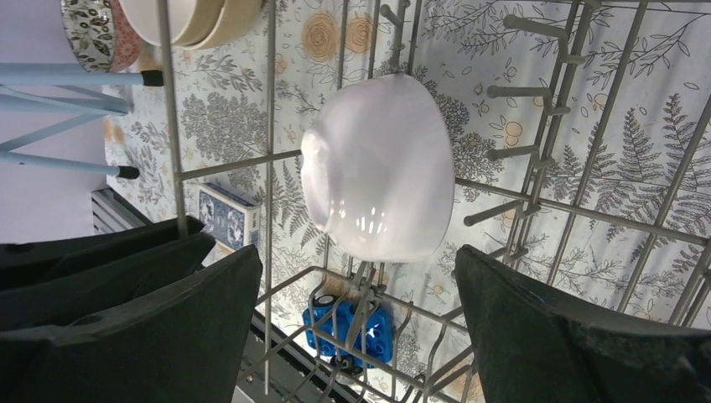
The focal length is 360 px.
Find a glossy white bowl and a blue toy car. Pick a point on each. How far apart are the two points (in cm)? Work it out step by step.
Glossy white bowl: at (376, 149), depth ≈ 17.4 cm
Blue toy car: at (378, 327), depth ≈ 34.8 cm
Gap across the image ≈ 14.4 cm
Depth gap = 34.8 − 17.4 = 17.4 cm
Distance = √(gap across the image² + depth gap²) = √(14.4² + 17.4²) = 22.6 cm
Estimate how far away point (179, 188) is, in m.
0.19
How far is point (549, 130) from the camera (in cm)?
23.7
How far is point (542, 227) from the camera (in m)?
0.26
